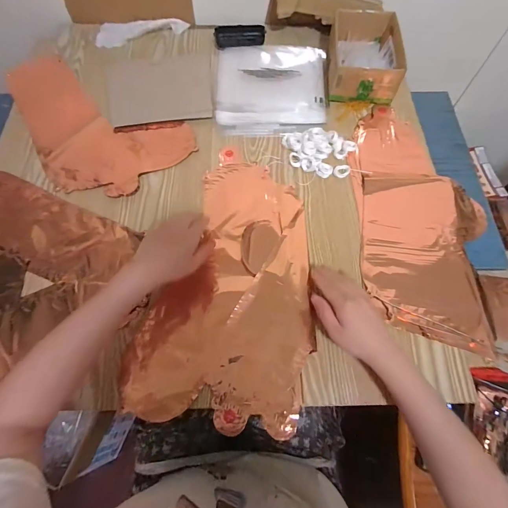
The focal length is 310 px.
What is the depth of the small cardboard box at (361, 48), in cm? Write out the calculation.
Edge pixels: (369, 11), (369, 103)
Real size ≈ 18.0 cm
Apparent size = 103 − 11 = 92 px
Depth = focal length × real size ÷ apparent size = 310 × 18.0 ÷ 92 = 60.7 cm
